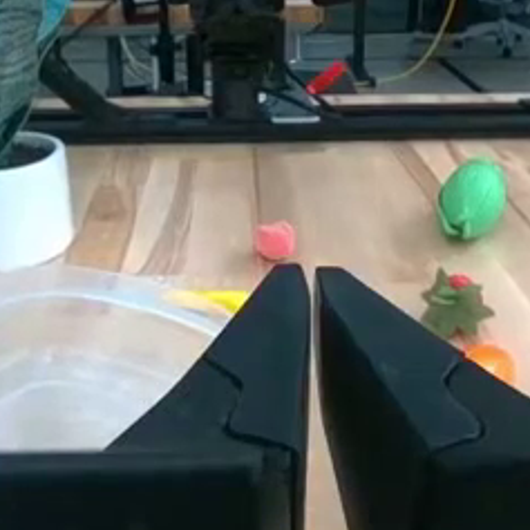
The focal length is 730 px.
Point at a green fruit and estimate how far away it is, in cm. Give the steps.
Location: (472, 193)
Edges: (437, 200), (504, 200)
Apparent size = 504 - 437 = 67 px
True size ≈ 4.8 cm
Distance from the camera = focal length · true size / apparent size = 730 · 4.8 / 67 = 52.3 cm
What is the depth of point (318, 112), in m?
0.778
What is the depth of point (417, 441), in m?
0.065
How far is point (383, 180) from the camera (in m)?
0.658
